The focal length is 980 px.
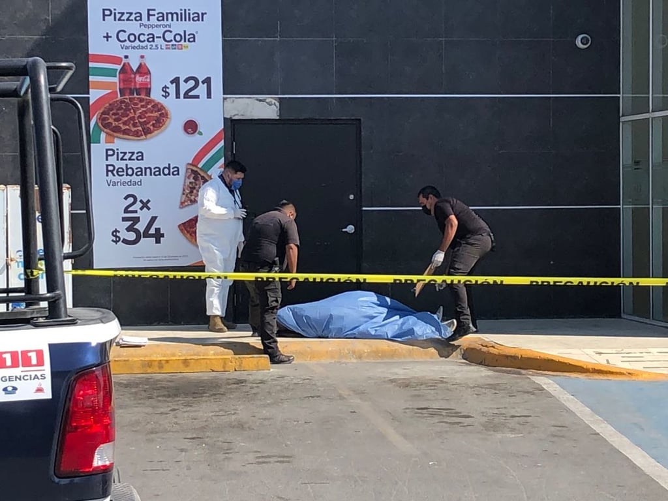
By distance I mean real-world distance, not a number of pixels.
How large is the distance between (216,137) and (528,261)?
14.5 feet

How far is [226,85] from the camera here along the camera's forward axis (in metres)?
12.6

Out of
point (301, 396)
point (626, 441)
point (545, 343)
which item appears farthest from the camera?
point (545, 343)

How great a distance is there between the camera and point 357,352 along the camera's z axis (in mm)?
10766

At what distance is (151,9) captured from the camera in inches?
494

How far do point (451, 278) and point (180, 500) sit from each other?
200 inches

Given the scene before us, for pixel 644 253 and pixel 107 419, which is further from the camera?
pixel 644 253

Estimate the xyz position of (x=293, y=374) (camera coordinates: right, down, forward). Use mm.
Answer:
(-405, 1255, 9922)

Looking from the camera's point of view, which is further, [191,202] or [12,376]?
[191,202]

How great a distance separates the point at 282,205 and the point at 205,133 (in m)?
2.44

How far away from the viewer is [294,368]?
10273 millimetres

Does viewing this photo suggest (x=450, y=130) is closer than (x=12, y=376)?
No

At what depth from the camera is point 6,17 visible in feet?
40.5

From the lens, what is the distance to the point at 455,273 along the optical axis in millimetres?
11117

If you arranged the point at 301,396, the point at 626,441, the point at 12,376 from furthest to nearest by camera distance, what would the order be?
the point at 301,396 → the point at 626,441 → the point at 12,376

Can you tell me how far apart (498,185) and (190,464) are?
745cm

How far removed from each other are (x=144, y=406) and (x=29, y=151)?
15.0ft

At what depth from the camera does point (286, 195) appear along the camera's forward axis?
12.7 meters

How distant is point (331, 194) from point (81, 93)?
344 cm

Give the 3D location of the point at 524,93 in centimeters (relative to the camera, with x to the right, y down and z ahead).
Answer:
(252, -208, 1303)

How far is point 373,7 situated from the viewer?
12.8m

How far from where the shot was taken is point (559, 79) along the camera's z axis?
514 inches

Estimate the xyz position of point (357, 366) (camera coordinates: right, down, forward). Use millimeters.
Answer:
(247, 1237, 10492)
